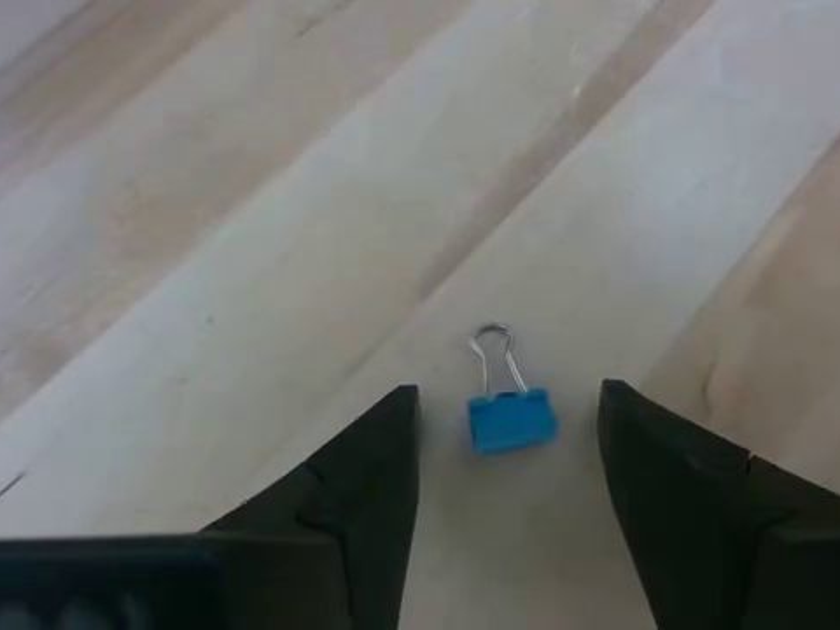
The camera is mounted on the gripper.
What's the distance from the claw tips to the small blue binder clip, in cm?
About 1.0 cm.
